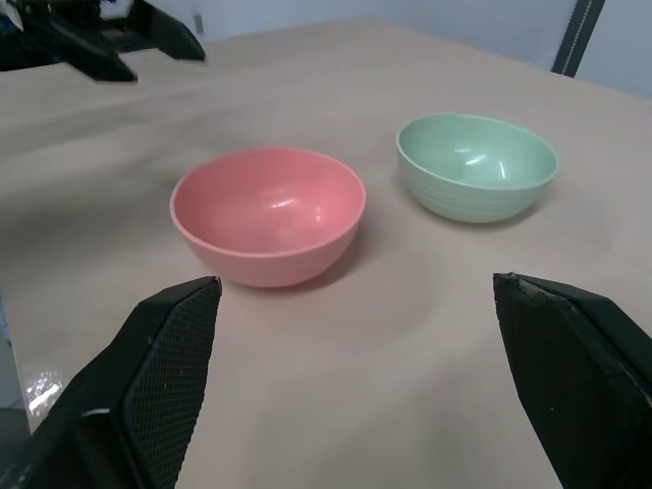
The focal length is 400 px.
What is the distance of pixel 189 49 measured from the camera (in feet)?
1.13

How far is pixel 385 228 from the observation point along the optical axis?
1.075 feet

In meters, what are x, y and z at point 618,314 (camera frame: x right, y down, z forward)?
(0.052, 0.012, 0.069)

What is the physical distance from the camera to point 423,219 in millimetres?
337

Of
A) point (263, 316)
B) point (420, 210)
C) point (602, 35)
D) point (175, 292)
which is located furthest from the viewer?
point (602, 35)

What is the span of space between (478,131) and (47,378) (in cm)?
38.6

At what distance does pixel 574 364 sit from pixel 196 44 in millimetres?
371

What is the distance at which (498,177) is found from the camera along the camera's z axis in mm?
373

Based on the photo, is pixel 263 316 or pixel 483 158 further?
pixel 483 158

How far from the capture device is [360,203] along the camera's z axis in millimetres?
276

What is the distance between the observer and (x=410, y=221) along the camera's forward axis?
0.33 meters

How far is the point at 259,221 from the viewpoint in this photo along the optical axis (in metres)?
0.32

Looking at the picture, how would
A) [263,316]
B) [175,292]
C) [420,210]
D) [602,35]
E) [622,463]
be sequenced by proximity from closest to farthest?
1. [622,463]
2. [175,292]
3. [263,316]
4. [420,210]
5. [602,35]

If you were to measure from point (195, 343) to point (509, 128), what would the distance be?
14.56 inches

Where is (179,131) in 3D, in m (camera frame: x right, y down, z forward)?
(-0.157, -0.126, 0.448)

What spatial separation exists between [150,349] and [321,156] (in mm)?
261

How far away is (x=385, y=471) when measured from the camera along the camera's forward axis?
185mm

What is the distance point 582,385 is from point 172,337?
7.0cm

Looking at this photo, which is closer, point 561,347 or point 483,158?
point 561,347

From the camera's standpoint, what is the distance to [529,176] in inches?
13.84

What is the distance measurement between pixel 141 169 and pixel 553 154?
1.213ft

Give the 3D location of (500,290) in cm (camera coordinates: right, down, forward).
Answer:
(4.4, 1.1, 9.8)

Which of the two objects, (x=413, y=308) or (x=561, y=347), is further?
(x=413, y=308)
